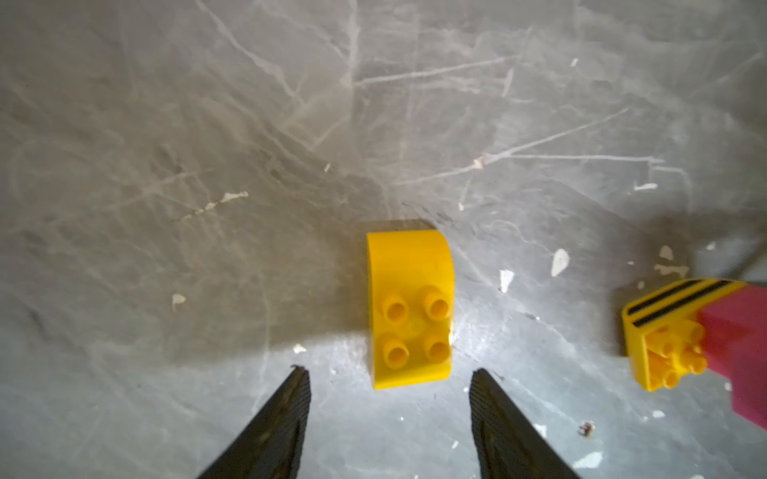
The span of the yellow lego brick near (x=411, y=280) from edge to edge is 0.03 m.
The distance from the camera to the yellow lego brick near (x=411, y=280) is 0.10 m.
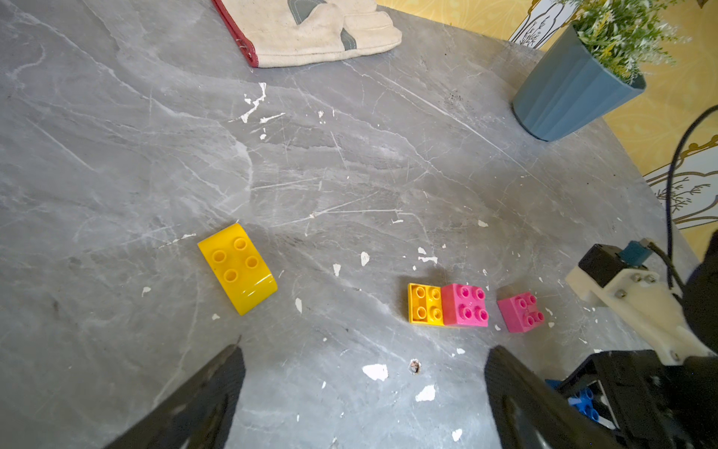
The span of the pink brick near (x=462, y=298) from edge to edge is 0.04 m.
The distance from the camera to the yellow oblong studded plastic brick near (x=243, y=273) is 0.18 m.
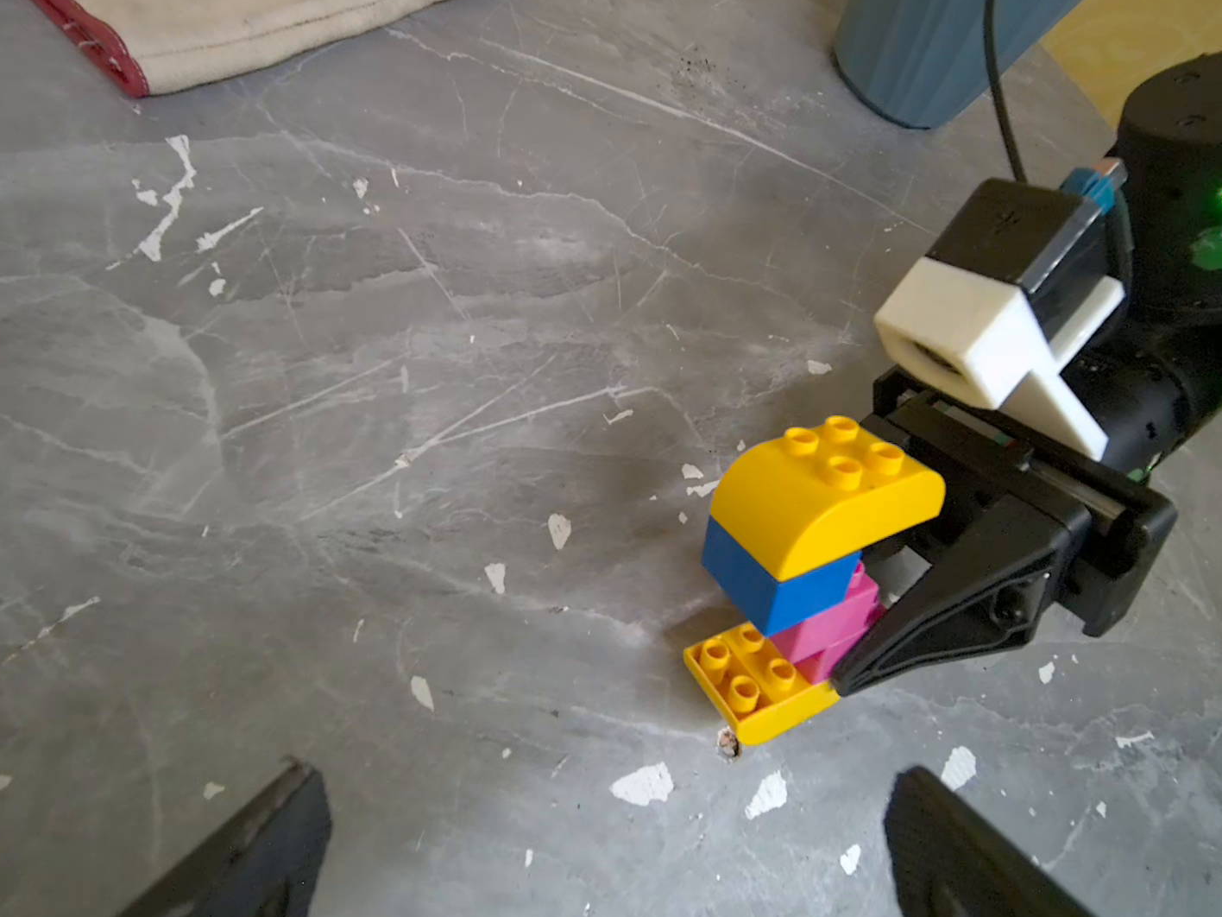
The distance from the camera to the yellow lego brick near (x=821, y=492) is 0.16 m.
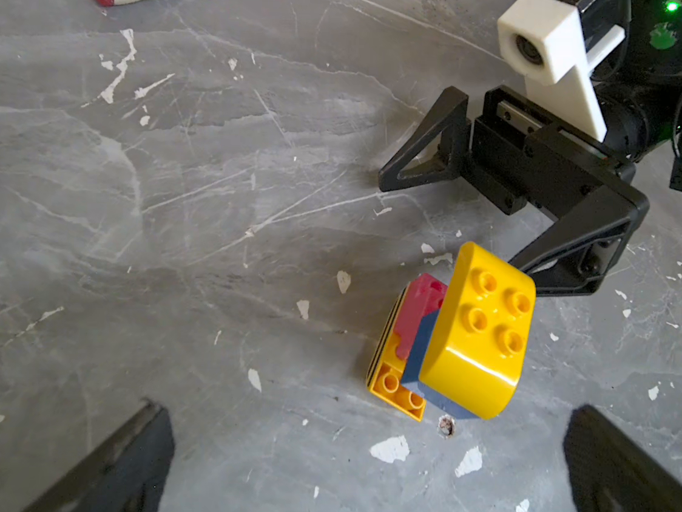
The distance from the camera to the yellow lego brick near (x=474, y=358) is 0.16 m.
